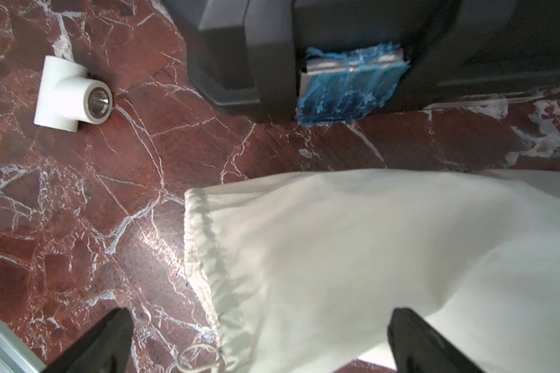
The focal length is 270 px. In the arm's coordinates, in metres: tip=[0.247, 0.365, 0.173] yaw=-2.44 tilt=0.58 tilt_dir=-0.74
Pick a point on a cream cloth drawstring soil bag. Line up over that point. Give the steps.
Cream cloth drawstring soil bag: at (270, 232)
Spot straight below the gripper: (266, 294)
Gap right in the image ≈ 0.001 m
Gap up in the image ≈ 0.025 m
Image right, in the arm's axes = (cos(yaw), sin(yaw)) = (cos(-2.44), sin(-2.44)) = (-0.764, -0.645)
Image up, in the arm's axes = (-sin(yaw), cos(yaw)) = (0.645, -0.764)
Move = gap right × image right + gap up × image up = 0.001 × (-0.764, -0.645) + 0.025 × (0.645, -0.764) = (0.015, -0.020) m
Target = tip + move = (0.247, 0.365) + (0.015, -0.020) = (0.262, 0.345) m
Distance to move = √(0.015² + (-0.020)²) = 0.025 m
Lined up before moving (within 0.02 m)? 0.025 ≥ 0.02, so no
